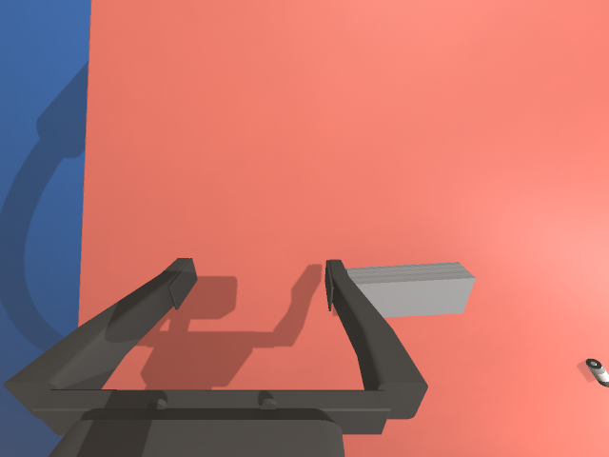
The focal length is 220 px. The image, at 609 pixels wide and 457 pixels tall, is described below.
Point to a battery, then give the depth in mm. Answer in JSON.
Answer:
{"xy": [598, 371], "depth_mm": 216}

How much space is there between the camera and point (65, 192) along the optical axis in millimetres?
809

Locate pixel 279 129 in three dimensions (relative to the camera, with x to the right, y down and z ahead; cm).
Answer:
(-1.5, -5.7, 12.6)

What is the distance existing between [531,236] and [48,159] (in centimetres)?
123.5

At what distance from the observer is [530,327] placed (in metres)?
0.201

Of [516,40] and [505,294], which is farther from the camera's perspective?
[505,294]

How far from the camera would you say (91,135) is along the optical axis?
0.126m

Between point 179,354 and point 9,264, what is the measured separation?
137.1cm

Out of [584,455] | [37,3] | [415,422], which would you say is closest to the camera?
[415,422]

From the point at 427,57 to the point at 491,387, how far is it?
330mm

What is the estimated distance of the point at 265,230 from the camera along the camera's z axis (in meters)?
0.155

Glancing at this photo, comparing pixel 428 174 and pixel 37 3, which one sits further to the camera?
pixel 37 3

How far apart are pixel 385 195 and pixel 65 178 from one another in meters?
1.129

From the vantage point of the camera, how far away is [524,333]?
8.07 inches

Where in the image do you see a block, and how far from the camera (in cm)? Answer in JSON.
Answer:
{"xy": [415, 288], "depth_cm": 15.4}

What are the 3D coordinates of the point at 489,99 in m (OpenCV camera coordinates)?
(0.101, -0.071, 0.120)

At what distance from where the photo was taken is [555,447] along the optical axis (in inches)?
12.39

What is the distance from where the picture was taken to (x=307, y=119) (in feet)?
0.404

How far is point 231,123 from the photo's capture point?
0.124 meters
